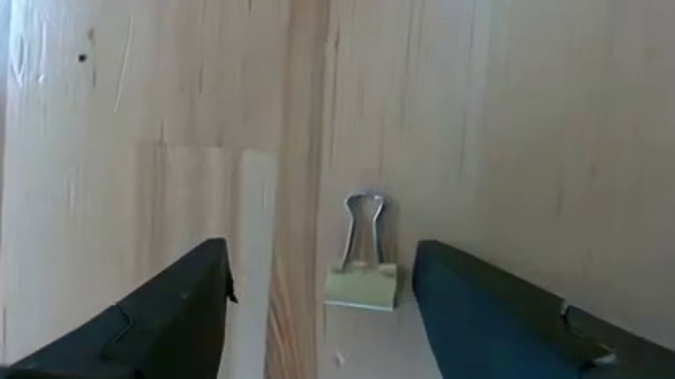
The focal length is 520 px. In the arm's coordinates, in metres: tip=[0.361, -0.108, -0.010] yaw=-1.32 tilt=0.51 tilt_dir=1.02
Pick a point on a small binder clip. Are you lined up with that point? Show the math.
Small binder clip: pixel (359, 288)
Spot straight below the gripper: (344, 260)
Offset right in the picture ≈ 0.004 m
Offset up in the picture ≈ -0.005 m
Picture right, in the arm's axes = (cos(yaw), sin(yaw)) = (cos(-1.32), sin(-1.32)) = (0.248, -0.969)
Picture up, in the arm's axes = (-sin(yaw), cos(yaw)) = (0.969, 0.248)
Move = offset right × picture right + offset up × picture up = 0.004 × (0.248, -0.969) + (-0.005) × (0.969, 0.248) = (-0.004, -0.005) m
New position = tip + move = (0.361, -0.108) + (-0.004, -0.005) = (0.357, -0.113) m
Distance to move = √((-0.004)² + (-0.005)²) = 0.006 m
Lined up (within 0.02 m)? 0.006 < 0.02, so yes
